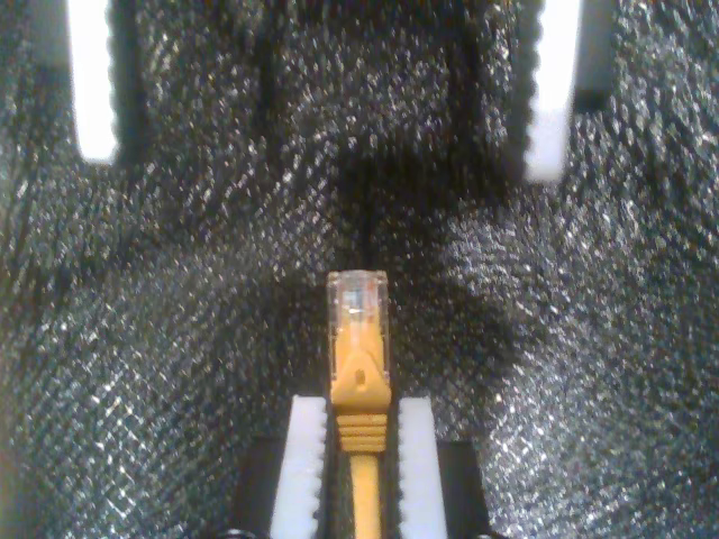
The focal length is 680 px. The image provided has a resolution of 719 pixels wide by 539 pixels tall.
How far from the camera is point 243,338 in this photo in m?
0.377

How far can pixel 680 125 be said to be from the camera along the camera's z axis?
0.351 meters

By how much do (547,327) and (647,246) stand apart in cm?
6.5

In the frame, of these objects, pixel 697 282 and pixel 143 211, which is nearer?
pixel 697 282

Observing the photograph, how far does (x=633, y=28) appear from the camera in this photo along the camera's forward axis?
0.355m

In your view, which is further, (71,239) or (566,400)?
(71,239)

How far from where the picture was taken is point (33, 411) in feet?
1.291

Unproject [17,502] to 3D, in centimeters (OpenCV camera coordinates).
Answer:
(-19.9, 13.4, 39.1)

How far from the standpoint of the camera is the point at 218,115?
1.252 feet

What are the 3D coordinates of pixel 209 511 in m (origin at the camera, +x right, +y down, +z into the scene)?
(-0.085, 0.132, 0.372)

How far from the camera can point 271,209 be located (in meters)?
0.377

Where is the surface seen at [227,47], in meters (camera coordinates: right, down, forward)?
(-0.078, -0.122, 0.381)

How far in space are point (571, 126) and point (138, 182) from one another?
0.238 meters

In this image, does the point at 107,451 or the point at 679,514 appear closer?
the point at 679,514

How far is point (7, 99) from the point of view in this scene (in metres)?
0.402

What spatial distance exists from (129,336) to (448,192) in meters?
0.195

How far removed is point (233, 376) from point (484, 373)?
5.37 inches

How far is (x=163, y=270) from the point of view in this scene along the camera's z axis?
15.16 inches

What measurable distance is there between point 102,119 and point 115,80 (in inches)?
0.92

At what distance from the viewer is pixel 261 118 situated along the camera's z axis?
1.242 feet

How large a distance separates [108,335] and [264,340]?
0.091 meters
